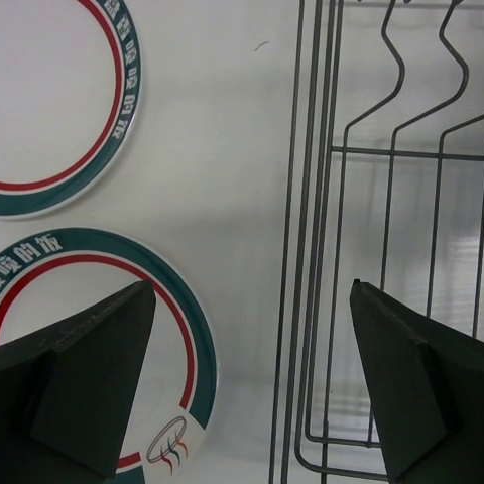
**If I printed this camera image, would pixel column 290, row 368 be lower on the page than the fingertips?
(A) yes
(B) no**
(A) yes

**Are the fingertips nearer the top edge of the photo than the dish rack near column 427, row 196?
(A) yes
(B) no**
(B) no

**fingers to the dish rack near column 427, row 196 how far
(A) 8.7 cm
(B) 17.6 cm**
(B) 17.6 cm

